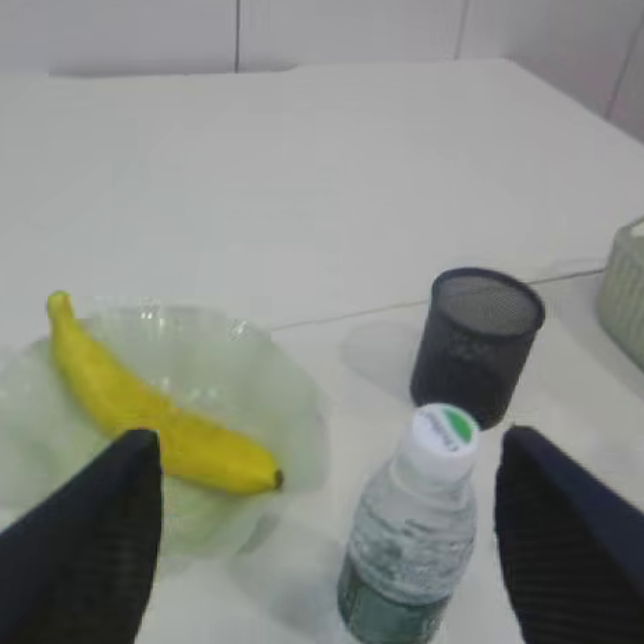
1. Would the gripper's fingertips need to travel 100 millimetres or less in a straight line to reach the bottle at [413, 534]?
No.
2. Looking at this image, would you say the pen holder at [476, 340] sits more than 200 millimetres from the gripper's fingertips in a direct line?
Yes.
